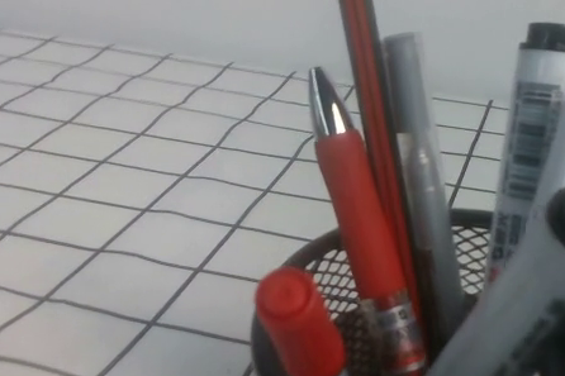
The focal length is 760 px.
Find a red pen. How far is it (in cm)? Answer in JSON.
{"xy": [369, 242], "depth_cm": 17.8}
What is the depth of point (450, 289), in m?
0.190
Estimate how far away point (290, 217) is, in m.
0.394
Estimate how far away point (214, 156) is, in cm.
45.3
